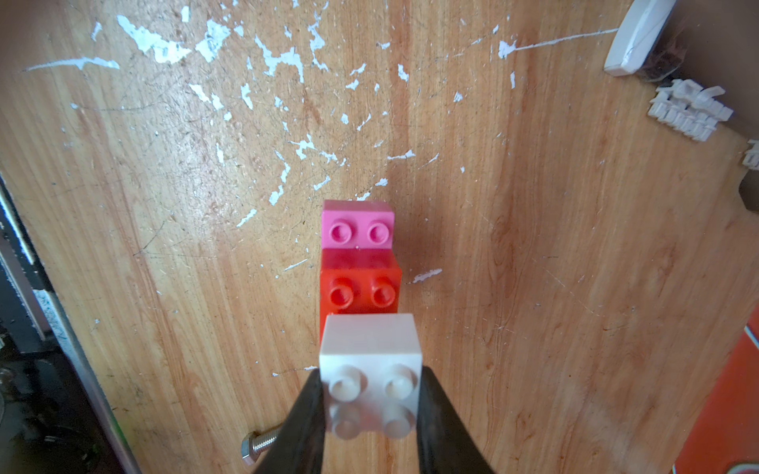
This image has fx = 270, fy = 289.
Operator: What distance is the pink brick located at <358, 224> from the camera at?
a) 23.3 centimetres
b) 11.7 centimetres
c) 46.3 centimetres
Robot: b) 11.7 centimetres
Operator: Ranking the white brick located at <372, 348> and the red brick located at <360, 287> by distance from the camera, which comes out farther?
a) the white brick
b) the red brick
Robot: b) the red brick
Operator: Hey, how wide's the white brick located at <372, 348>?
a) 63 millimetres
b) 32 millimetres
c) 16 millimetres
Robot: b) 32 millimetres
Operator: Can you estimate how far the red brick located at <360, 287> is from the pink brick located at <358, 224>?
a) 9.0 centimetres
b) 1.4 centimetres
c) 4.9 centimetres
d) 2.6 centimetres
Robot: d) 2.6 centimetres
